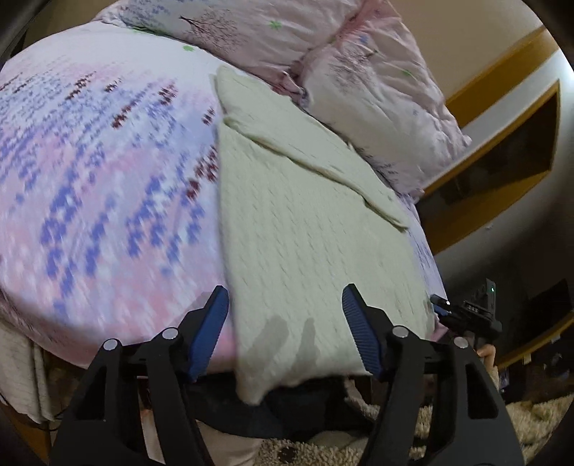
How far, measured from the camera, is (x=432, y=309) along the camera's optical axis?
37.3cm

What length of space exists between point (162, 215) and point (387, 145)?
542 mm

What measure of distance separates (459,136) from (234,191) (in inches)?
28.85

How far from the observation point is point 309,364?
13.6cm

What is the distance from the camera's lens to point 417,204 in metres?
1.63

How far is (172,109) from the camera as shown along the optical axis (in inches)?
6.76

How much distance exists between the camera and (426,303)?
14.17 inches

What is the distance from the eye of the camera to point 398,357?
2.44 inches

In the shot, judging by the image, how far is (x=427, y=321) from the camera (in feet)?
1.09

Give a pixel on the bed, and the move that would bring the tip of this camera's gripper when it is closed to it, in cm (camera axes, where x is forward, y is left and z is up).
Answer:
(108, 186), offset (-2.9, 10.9, 6.3)

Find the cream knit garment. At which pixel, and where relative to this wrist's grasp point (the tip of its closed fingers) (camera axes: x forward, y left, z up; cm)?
[301,229], offset (6.8, -1.4, 3.8)

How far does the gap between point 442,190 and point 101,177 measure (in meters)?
1.89

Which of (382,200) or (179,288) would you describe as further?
(382,200)

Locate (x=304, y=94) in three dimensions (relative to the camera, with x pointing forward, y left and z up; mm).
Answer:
(410, -40, 302)

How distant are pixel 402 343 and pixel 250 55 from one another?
0.47 m

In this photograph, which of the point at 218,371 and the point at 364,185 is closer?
the point at 218,371

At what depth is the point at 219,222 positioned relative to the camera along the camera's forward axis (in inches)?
5.95

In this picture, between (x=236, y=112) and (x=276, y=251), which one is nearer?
(x=276, y=251)

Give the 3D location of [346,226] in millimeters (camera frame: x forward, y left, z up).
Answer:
(261, -73, 8)
